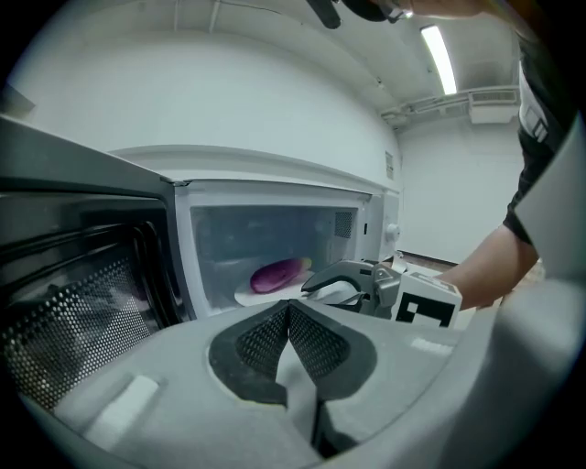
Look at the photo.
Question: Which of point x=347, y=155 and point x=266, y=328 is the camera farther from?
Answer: point x=347, y=155

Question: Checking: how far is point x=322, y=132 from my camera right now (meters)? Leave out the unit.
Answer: 1.372

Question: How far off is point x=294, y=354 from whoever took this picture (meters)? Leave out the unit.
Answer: 0.179

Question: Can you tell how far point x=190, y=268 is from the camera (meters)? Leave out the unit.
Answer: 0.148

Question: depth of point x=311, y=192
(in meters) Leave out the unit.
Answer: 0.205

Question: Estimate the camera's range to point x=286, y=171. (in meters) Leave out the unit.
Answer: 1.373

